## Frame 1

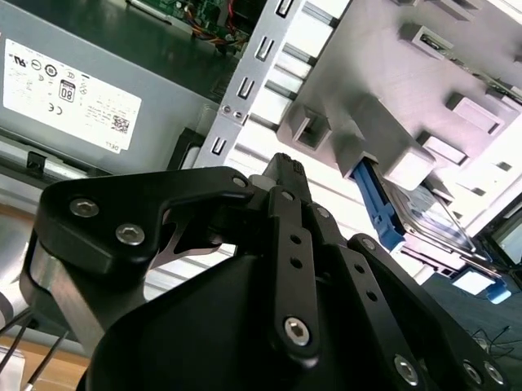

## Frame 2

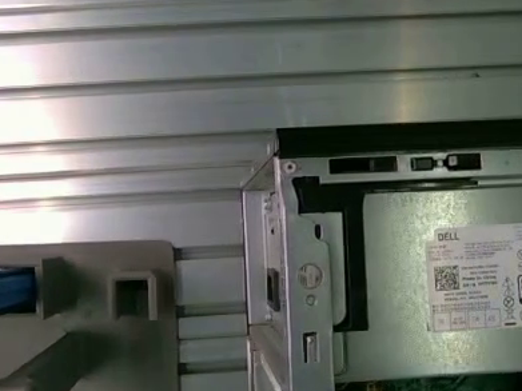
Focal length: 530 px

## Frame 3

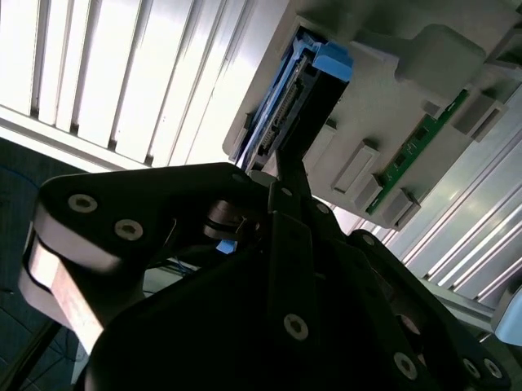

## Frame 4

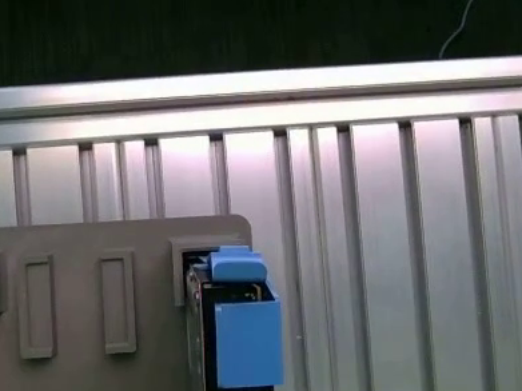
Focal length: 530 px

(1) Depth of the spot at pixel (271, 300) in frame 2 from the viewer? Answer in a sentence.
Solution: The image puts the spot at pixel (271, 300) in frame 2 at a depth of 32.6 centimeters.
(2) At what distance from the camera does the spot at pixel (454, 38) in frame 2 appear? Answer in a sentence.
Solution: From the look of it, the spot at pixel (454, 38) in frame 2 is 40.1 centimeters from the camera.
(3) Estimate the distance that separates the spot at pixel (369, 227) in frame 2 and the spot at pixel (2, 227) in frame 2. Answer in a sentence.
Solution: The spot at pixel (369, 227) in frame 2 and the spot at pixel (2, 227) in frame 2 are 26.0 centimeters apart.
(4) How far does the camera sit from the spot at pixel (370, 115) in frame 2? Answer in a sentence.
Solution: The estimated depth of the spot at pixel (370, 115) in frame 2 from the camera is 38.8 centimeters.
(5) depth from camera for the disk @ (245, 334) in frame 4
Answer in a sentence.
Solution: The disk @ (245, 334) in frame 4 is at a depth of 16.1 centimeters.
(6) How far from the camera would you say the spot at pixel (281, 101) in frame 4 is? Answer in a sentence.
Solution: The spot at pixel (281, 101) in frame 4 has a depth from the camera of 33.5 centimeters.
